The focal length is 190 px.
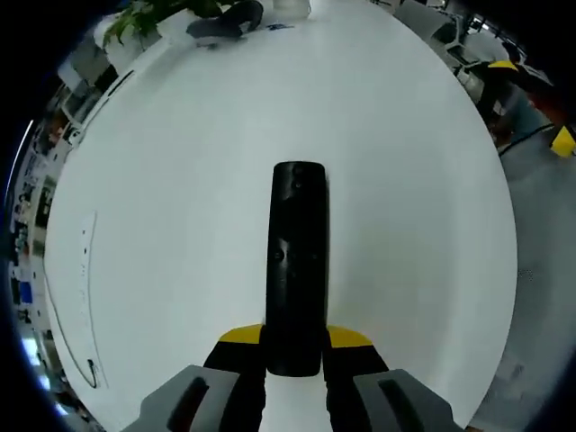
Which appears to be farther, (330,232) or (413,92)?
(413,92)

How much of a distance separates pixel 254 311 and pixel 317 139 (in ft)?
0.501

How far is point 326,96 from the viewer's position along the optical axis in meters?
0.165

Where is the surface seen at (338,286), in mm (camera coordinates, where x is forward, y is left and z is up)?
(133, -30, -40)

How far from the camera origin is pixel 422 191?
0.142m

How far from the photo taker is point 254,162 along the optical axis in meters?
0.153

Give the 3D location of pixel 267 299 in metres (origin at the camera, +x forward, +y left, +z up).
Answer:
(0.116, 0.019, -0.044)

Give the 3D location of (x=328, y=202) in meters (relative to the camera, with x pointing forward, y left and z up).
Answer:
(0.144, -0.024, 0.022)

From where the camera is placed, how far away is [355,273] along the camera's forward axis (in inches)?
5.26

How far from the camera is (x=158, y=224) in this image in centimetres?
14.8

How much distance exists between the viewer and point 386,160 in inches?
5.85

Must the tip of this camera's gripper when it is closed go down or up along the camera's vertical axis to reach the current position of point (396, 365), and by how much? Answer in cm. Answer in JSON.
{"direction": "down", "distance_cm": 6.5}

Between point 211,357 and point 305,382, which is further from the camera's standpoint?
point 305,382

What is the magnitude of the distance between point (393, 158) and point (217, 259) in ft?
0.573

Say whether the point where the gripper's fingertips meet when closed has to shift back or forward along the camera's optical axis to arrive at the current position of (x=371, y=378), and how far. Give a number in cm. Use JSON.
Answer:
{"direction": "back", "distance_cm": 7.2}

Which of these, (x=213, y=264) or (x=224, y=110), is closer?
(x=213, y=264)

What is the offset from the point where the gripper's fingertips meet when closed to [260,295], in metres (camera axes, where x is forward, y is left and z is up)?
(0.010, 0.025, 0.003)

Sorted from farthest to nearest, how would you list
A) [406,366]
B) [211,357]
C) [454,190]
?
[454,190] → [406,366] → [211,357]

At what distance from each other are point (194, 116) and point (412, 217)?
0.252 metres

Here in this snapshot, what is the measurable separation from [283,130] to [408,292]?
17.6 cm

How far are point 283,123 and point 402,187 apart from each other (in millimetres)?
123

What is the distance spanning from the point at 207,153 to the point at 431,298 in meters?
0.243

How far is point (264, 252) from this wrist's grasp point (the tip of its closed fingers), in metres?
0.044

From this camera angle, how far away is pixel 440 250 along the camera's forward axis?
0.132m

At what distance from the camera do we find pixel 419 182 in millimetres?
144

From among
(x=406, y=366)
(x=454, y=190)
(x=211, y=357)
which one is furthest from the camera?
(x=454, y=190)

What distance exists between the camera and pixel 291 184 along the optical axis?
12.7 cm
